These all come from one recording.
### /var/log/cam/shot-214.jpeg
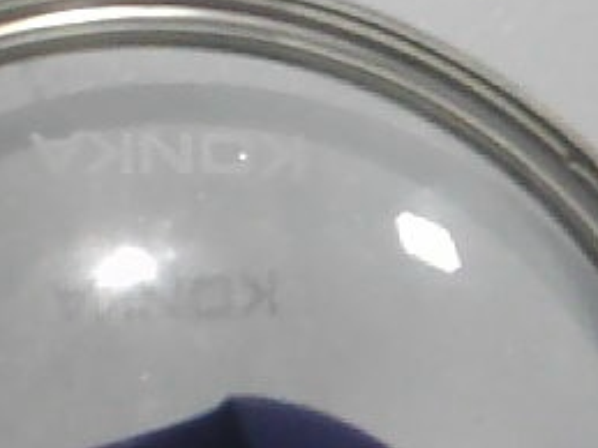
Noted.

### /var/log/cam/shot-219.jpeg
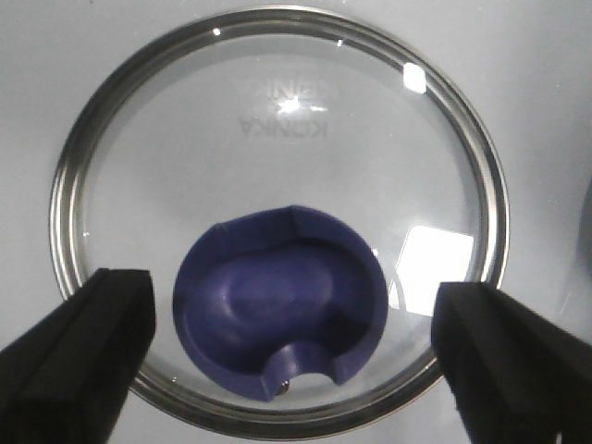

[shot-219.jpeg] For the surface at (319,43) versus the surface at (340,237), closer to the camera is the surface at (340,237).
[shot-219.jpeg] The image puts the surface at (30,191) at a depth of 17.9 cm.
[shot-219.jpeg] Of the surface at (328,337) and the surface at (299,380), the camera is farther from the surface at (299,380).
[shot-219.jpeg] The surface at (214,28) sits 16.3 cm from the camera.
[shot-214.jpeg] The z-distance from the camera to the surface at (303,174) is 17.4 cm.
